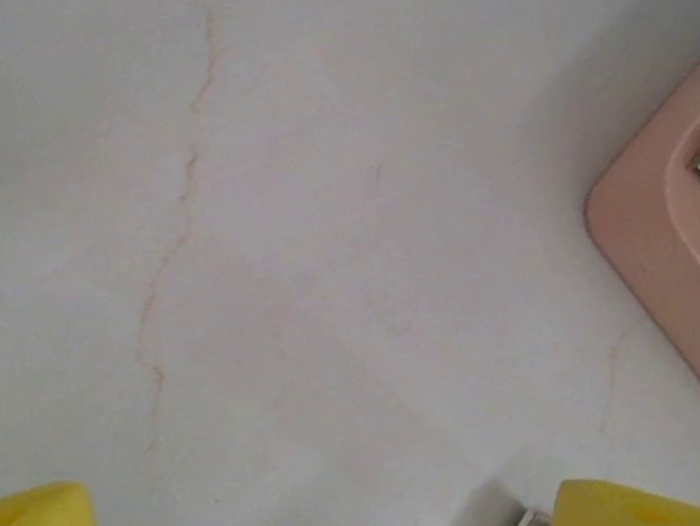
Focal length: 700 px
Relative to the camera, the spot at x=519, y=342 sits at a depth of 9.6 inches.
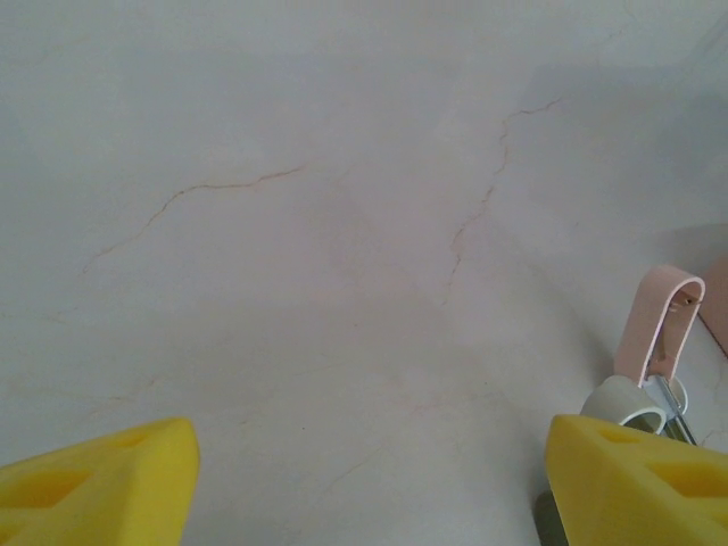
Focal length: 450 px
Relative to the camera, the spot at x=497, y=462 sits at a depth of 7.9 inches.
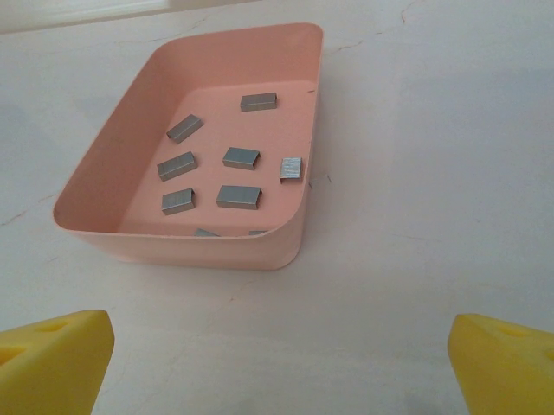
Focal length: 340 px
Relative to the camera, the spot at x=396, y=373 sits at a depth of 5.4 inches.
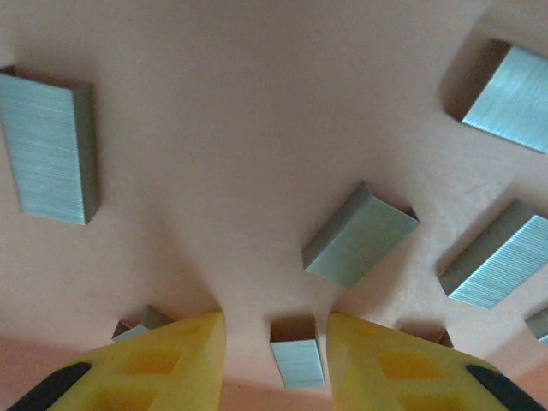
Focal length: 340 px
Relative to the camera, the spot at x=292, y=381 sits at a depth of 3.8 inches.
